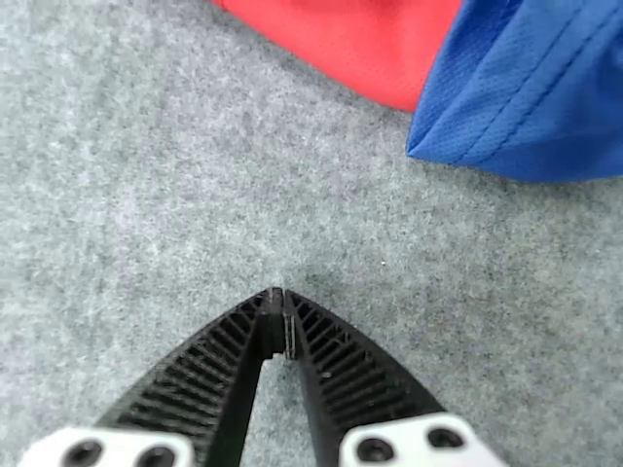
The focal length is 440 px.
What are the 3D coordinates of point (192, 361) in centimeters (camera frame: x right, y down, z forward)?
(-2.3, 2.9, 9.5)

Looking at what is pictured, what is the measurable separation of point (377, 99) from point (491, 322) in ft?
0.240

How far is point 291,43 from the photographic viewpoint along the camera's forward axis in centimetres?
13.2

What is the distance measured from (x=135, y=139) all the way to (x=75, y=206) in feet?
0.094

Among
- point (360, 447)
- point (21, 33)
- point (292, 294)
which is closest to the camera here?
point (360, 447)

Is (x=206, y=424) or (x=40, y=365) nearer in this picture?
(x=206, y=424)

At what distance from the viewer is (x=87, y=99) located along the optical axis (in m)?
0.144

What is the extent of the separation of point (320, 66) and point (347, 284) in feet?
0.216

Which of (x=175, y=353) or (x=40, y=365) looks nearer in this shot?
(x=175, y=353)

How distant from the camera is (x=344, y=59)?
0.423 ft

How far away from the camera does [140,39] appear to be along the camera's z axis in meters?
0.144

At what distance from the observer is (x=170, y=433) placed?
77 millimetres

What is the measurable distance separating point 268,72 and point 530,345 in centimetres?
11.3

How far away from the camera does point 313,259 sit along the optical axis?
134 millimetres

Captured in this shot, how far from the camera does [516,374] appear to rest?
0.127 metres

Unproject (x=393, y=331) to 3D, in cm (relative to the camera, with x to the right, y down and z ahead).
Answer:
(2.8, 3.0, 13.0)

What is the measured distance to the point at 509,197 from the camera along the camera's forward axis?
131mm

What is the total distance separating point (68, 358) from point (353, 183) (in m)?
0.103

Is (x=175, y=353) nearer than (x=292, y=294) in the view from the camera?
Yes

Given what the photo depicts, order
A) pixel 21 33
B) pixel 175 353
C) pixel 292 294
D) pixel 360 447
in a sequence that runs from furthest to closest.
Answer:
pixel 21 33
pixel 292 294
pixel 175 353
pixel 360 447

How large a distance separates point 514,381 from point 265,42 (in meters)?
0.126

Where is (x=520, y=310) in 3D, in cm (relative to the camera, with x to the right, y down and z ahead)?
(6.3, 2.4, 12.8)

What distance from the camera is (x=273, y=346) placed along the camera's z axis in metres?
0.116
